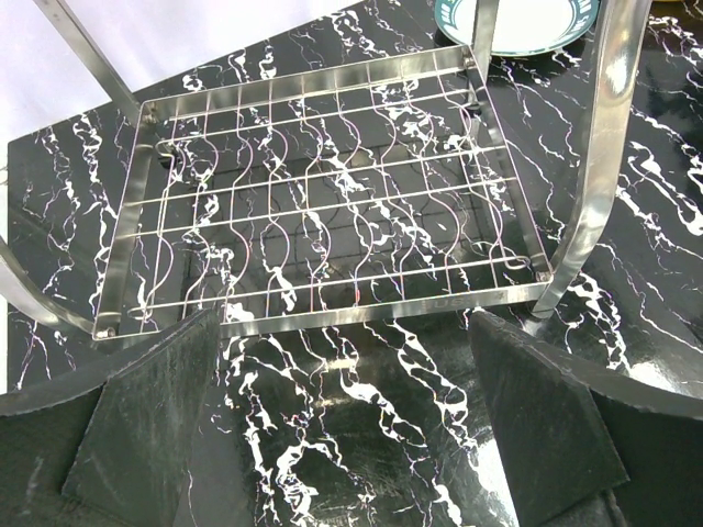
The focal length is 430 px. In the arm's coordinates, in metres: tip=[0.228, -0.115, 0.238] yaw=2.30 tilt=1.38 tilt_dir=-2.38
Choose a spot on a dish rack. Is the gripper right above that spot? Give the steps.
Dish rack: at (343, 194)
Going straight down, the gripper lands at: (390, 428)
Offset right in the image ≈ -0.044 m
Offset up in the image ≈ 0.243 m
Image right, in the arm's axes = (cos(yaw), sin(yaw)) = (cos(2.30), sin(2.30)) = (-0.666, 0.746)
Image up, in the arm's axes = (-sin(yaw), cos(yaw)) = (-0.746, -0.666)
Move = offset right × image right + offset up × image up = -0.044 × (-0.666, 0.746) + 0.243 × (-0.746, -0.666) = (-0.152, -0.195) m
Goal = tip + move = (0.228, -0.115) + (-0.152, -0.195) = (0.076, -0.310) m
Distance to move = √((-0.152)² + (-0.195)²) = 0.247 m
Lined up (within 0.02 m)? 0.247 ≥ 0.02, so no
